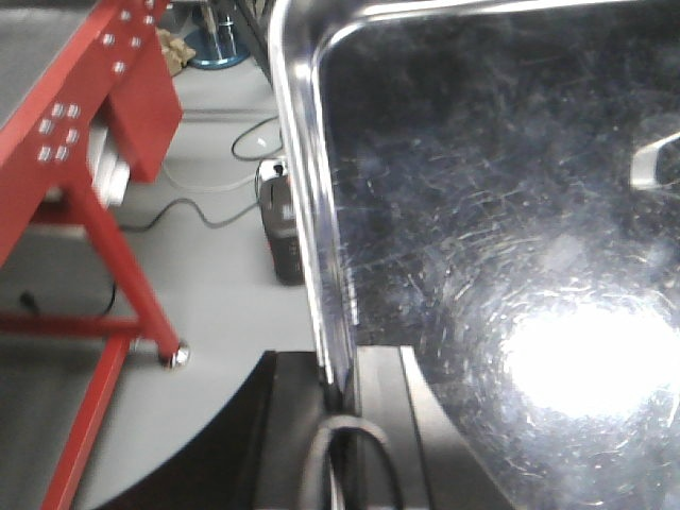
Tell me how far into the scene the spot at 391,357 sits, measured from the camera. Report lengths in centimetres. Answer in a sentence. The distance between the lens and the spot at 391,357 is 10.2 cm.
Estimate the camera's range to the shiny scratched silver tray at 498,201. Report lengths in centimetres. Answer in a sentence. From the viewpoint of this photo, the shiny scratched silver tray at 498,201 is 18.3 cm away.
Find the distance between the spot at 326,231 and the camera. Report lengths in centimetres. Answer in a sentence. The picture puts the spot at 326,231 at a depth of 15.2 cm.
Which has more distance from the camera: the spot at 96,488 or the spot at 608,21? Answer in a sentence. Depth comparison of the spot at 608,21 and the spot at 96,488: the farther is the spot at 96,488.
